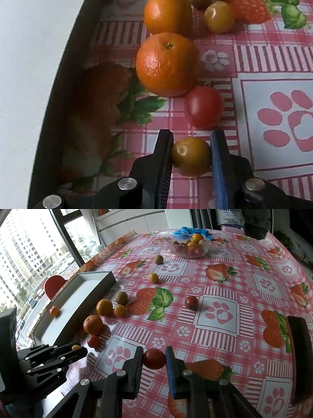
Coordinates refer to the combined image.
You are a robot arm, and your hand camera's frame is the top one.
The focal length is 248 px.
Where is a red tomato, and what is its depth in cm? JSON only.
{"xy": [203, 107], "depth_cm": 13.4}
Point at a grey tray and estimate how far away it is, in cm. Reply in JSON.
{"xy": [78, 23], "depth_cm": 14.8}
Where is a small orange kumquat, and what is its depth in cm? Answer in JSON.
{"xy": [191, 156], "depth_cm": 10.8}
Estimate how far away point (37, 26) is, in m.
0.182
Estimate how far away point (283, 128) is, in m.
0.148
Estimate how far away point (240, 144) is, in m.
0.142
